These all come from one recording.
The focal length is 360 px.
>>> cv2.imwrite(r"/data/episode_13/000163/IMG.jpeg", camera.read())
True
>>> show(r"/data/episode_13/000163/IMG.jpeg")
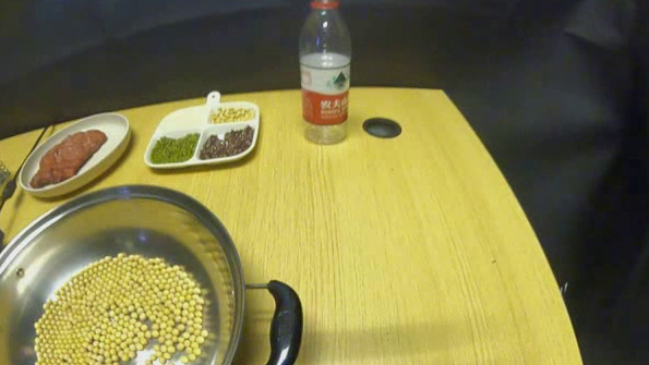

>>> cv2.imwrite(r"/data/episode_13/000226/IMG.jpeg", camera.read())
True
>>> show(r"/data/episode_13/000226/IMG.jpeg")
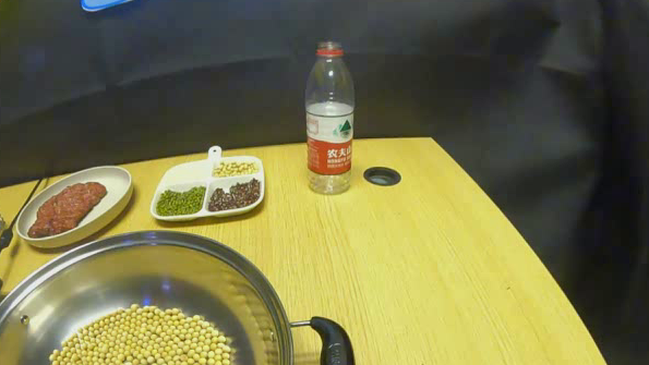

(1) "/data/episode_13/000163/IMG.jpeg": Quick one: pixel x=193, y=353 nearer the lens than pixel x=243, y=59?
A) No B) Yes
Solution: B)
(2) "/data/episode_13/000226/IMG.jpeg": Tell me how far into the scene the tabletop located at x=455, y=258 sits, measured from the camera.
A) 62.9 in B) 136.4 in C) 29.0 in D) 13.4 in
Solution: D)
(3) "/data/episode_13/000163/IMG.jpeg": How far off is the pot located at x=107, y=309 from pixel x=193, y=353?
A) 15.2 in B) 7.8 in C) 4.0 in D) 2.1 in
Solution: C)
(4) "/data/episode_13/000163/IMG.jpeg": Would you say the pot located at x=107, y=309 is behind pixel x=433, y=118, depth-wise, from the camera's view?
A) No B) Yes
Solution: A)
